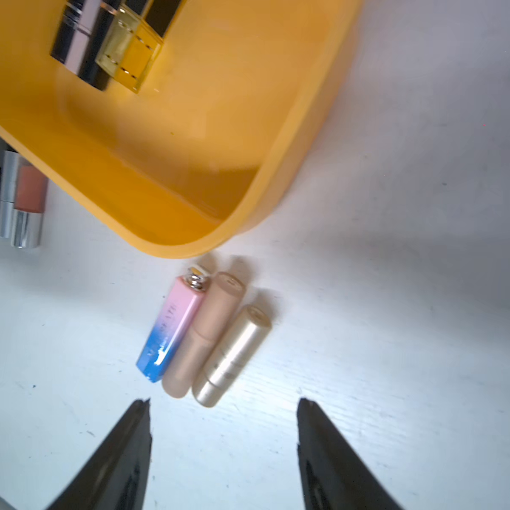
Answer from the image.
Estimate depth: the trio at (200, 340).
Estimated at 17.6 cm.
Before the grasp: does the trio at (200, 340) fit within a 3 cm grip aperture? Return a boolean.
False
